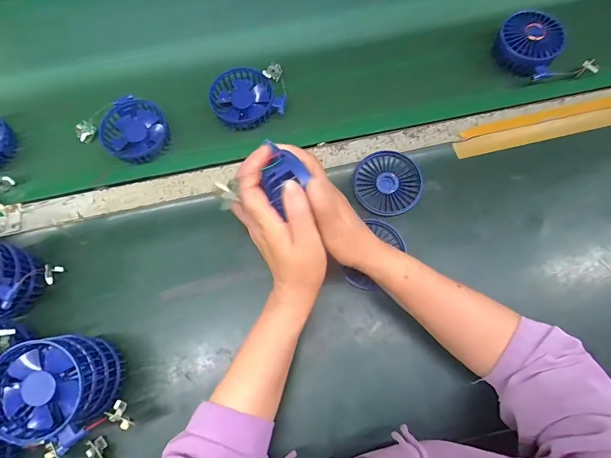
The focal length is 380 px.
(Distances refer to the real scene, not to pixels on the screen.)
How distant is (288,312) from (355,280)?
0.435ft

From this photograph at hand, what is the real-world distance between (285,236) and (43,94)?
528 mm

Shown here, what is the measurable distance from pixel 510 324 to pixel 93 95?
0.696 meters

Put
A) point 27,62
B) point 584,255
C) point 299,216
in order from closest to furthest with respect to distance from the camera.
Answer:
point 299,216 < point 584,255 < point 27,62

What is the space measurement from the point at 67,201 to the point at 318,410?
0.425 meters

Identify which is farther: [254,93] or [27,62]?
[27,62]

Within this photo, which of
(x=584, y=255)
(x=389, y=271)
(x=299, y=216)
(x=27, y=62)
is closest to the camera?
(x=299, y=216)

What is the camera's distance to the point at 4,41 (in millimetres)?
572

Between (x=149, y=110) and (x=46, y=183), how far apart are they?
0.196m

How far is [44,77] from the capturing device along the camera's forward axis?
60.6cm

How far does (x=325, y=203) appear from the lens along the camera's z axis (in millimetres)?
353

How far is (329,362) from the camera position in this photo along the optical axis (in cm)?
46.5

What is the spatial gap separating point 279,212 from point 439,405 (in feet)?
0.971

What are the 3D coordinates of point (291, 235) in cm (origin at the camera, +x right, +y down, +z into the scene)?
(-1.3, 0.6, 34.1)

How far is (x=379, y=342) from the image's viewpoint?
1.523ft

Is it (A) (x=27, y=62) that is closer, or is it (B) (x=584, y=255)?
(B) (x=584, y=255)

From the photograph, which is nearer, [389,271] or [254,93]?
[389,271]

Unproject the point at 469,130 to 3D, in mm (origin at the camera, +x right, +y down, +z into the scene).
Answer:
(231, -138, 531)

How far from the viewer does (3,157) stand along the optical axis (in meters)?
0.528

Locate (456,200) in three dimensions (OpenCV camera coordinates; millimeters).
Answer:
(206, -38, 517)

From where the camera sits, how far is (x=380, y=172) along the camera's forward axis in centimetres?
50.7

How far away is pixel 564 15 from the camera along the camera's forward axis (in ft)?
2.744

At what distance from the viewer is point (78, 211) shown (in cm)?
50.5
